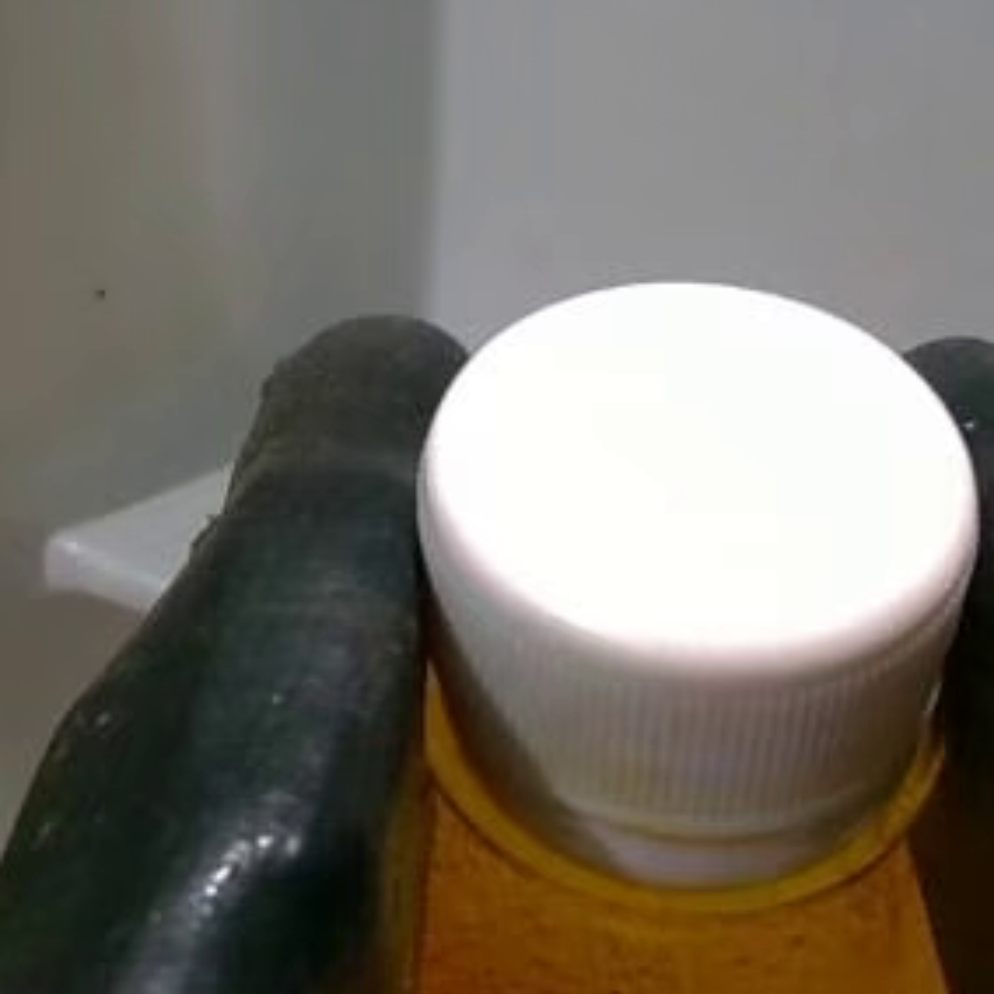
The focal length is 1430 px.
How wide should I open the fingers to get around the white cap at (701, 512)?
(A) 2.6 cm
(B) 11.2 cm
(C) 5.3 cm
(D) 23.3 cm
(A) 2.6 cm
Guess how far the white cap at (701, 512) is from the lens.
(A) 4.4 cm
(B) 6.8 cm
(C) 10.7 cm
(D) 2.8 cm
(B) 6.8 cm
